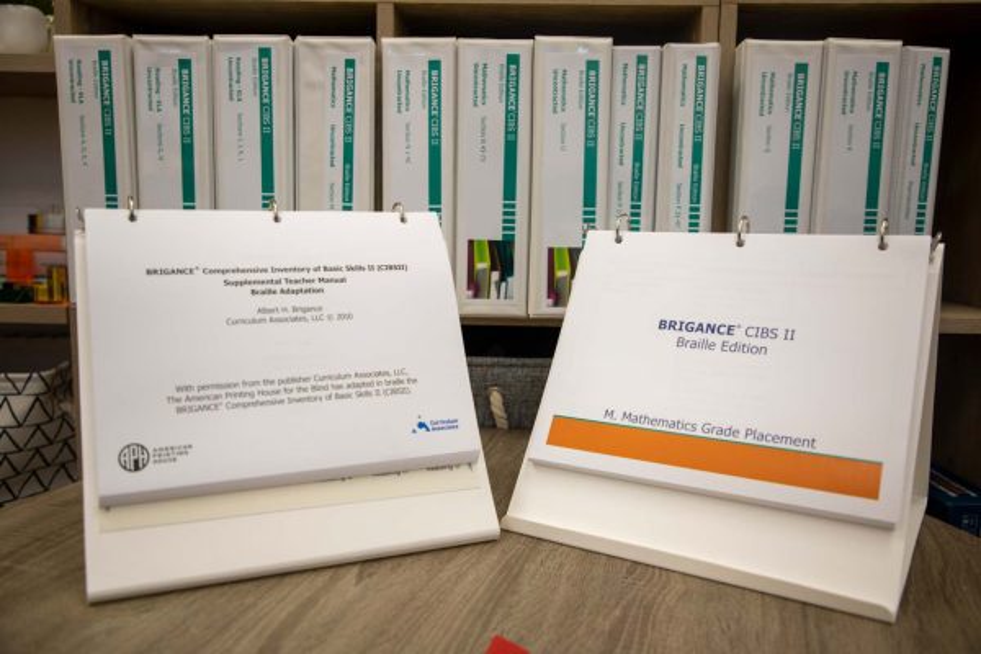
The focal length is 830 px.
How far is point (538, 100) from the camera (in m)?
0.927
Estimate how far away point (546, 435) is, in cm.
68.9
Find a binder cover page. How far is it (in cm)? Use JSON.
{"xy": [272, 352], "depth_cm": 64.0}
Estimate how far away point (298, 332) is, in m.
0.652
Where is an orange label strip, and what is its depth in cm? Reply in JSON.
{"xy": [720, 455], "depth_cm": 63.0}
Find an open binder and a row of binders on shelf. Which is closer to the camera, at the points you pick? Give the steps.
Open binder: at (744, 524), depth ≈ 61.2 cm
Row of binders on shelf: at (501, 141), depth ≈ 93.9 cm
Comparison: 61.2 < 93.9
Closer: open binder
